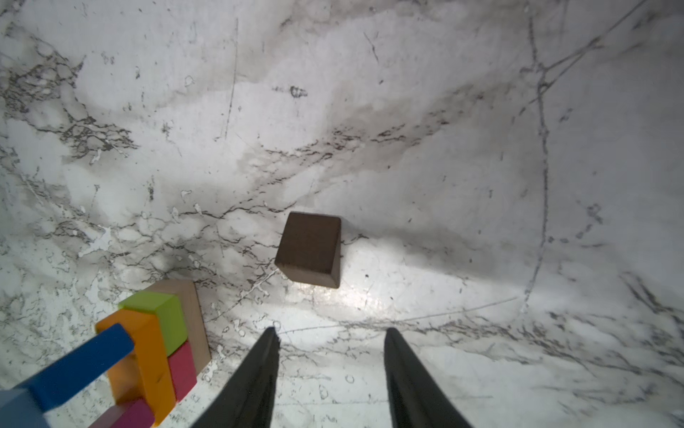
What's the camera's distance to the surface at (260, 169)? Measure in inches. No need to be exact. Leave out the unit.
5
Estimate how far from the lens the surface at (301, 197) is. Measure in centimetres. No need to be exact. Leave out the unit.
13
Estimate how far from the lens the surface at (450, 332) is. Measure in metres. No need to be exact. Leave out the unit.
0.12
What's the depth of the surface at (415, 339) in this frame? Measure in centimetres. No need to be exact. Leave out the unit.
13
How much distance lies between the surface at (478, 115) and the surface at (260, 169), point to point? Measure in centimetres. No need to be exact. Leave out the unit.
11
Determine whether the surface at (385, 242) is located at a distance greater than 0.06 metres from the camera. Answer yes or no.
yes
